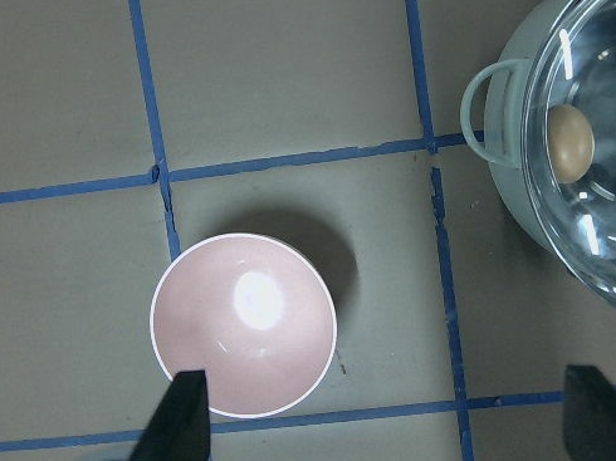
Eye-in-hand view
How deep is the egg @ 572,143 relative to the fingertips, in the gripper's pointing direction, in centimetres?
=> Roughly 26.9 cm ahead of the tips.
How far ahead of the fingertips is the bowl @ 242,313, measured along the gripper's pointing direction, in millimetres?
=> About 352 mm, forward only.
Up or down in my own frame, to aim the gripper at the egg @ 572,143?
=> It's up in the gripper's frame.
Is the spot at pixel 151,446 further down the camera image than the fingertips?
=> Yes.
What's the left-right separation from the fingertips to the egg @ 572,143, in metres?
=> 0.156 m right.
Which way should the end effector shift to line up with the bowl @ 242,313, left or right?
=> Left, that's it.
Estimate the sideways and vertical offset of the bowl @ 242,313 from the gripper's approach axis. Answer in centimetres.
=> Move 10.0 cm left and 10.8 cm down.
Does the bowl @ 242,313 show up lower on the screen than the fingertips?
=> No.
